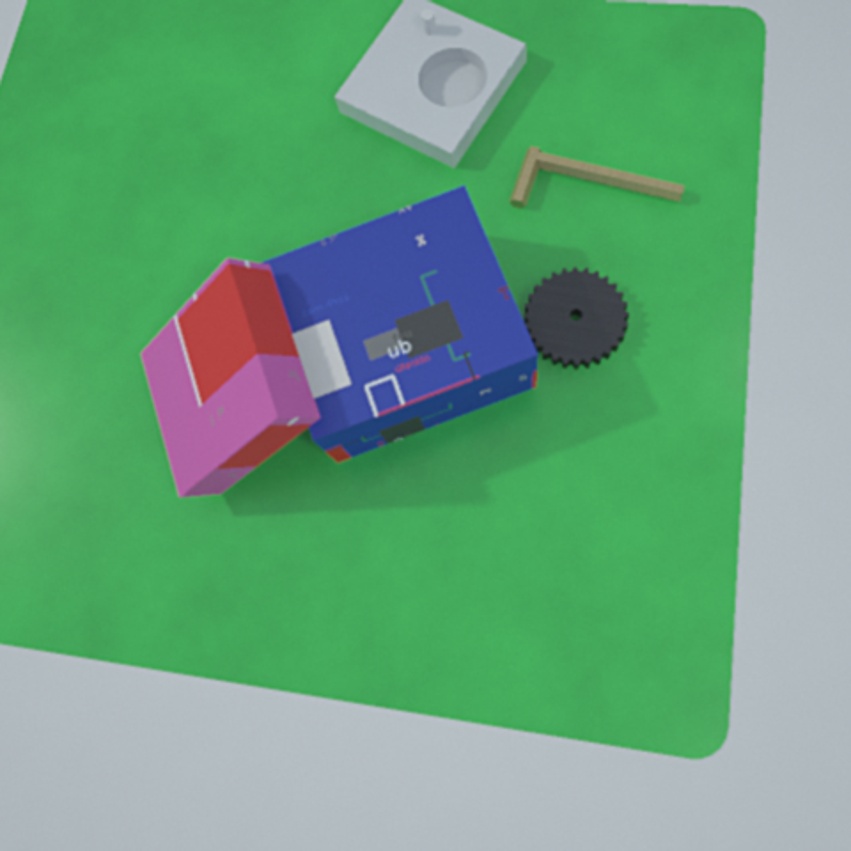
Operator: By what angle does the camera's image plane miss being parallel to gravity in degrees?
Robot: 73
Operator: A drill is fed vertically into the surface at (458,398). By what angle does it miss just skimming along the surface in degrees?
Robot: 0
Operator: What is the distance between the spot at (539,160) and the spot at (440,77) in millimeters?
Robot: 81
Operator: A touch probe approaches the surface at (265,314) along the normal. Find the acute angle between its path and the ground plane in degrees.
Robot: 38
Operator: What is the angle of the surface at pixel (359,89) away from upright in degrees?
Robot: 90
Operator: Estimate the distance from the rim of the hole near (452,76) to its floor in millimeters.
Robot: 11
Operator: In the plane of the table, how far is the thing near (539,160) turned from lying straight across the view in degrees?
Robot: 19
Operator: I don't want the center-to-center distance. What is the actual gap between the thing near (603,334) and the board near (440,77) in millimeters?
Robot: 85
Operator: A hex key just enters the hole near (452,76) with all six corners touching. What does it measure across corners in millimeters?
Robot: 38
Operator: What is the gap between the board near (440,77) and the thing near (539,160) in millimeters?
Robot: 31
